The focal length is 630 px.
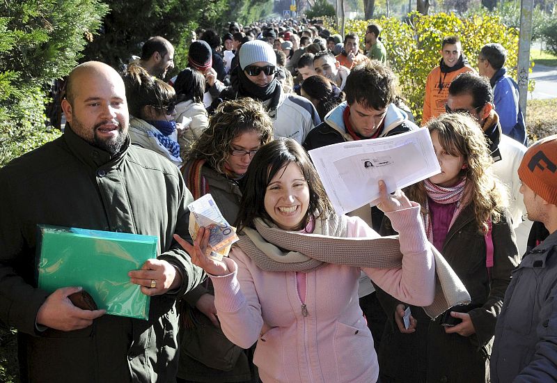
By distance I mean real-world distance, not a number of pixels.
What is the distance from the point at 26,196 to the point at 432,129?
2.08 metres

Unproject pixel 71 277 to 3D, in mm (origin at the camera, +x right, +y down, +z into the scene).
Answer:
(-841, 349, 2543)

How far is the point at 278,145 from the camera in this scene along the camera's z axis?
2730mm

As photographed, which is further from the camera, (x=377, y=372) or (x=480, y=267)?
(x=480, y=267)

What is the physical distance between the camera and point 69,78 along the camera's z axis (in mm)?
2758

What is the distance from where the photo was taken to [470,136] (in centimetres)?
333

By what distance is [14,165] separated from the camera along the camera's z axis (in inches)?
102

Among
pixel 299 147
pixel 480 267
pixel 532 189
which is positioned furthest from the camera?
pixel 480 267

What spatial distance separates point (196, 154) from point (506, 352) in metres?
2.06

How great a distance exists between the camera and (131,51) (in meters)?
10.8

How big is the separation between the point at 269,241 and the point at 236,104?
4.26ft

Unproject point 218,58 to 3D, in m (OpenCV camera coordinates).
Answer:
(-1.16, -2.55, 12.03)

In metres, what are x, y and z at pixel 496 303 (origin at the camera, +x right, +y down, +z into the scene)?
(1.12, 0.57, 3.22)

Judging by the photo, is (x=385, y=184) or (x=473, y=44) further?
(x=473, y=44)

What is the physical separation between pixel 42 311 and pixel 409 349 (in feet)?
6.73

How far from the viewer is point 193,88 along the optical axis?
555cm

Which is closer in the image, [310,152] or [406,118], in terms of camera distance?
[310,152]

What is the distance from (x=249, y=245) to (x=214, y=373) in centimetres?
106

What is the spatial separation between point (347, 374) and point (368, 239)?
56 centimetres

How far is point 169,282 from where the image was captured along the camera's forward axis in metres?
2.62

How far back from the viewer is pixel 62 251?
2490 mm

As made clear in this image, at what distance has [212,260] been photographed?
89.7 inches

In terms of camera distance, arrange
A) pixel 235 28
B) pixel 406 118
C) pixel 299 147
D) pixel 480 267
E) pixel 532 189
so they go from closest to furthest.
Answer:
pixel 532 189 < pixel 299 147 < pixel 480 267 < pixel 406 118 < pixel 235 28
